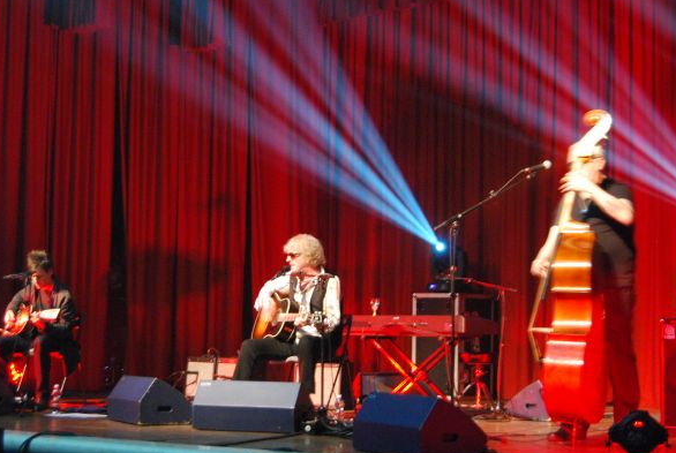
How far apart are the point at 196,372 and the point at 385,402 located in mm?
4298

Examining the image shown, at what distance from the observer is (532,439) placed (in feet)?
14.8

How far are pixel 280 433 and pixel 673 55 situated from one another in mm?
5051

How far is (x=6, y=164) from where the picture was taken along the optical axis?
8.91 meters

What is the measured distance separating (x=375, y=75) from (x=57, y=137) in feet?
10.1

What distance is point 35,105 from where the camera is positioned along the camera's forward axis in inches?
356

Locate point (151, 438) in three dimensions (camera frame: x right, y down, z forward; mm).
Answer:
(-807, 920, 4192)

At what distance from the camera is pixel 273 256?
30.8 feet

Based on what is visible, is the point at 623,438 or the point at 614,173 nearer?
the point at 623,438

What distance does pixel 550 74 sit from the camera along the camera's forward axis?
8.45 metres

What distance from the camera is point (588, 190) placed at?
438cm

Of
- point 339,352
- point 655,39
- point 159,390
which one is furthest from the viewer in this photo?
point 655,39

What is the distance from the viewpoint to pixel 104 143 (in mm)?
9219

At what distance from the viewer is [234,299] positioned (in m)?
9.26

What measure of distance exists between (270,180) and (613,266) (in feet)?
17.9

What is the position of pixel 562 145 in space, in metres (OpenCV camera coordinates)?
(1.91, -0.69, 8.35)

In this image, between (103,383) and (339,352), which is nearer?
(339,352)

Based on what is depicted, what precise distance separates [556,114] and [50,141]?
4.63 m

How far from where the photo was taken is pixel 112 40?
9.32 m

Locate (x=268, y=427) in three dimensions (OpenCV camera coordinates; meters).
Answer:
(-0.32, 0.93, 4.48)

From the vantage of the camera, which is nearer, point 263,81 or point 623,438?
point 623,438

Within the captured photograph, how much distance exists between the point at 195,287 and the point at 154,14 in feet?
8.71

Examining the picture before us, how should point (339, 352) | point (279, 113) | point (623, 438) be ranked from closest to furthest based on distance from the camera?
1. point (623, 438)
2. point (339, 352)
3. point (279, 113)
